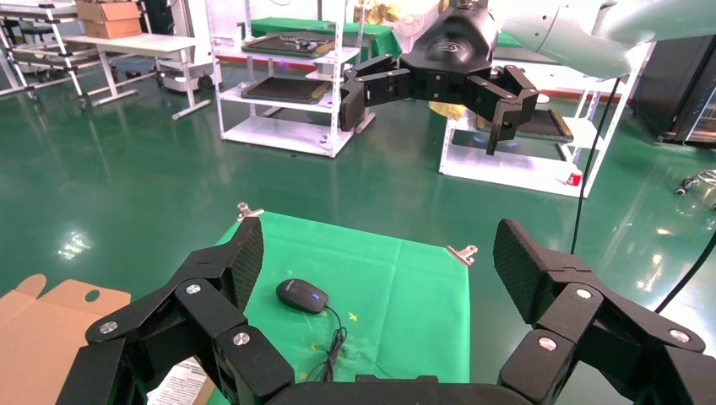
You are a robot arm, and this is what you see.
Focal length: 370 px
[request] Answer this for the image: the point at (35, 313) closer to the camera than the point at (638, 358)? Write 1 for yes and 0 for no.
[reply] 0
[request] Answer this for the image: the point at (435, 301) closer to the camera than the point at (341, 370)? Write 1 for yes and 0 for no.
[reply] 0
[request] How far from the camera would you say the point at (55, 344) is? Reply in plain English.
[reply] From the viewpoint of this photo, the point at (55, 344) is 61.4 centimeters away.
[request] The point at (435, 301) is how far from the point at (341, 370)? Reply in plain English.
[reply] The real-world distance between the point at (341, 370) and the point at (435, 301) is approximately 24.0 centimeters.
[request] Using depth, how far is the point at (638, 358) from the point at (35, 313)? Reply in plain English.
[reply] The actual distance between the point at (638, 358) and the point at (35, 313) is close to 88.9 centimeters.
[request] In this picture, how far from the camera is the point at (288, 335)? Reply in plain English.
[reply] The z-distance from the camera to the point at (288, 335) is 64.5 centimeters.
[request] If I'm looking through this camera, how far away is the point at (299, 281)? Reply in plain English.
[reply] Seen from the camera, the point at (299, 281) lies at a depth of 70.2 centimeters.
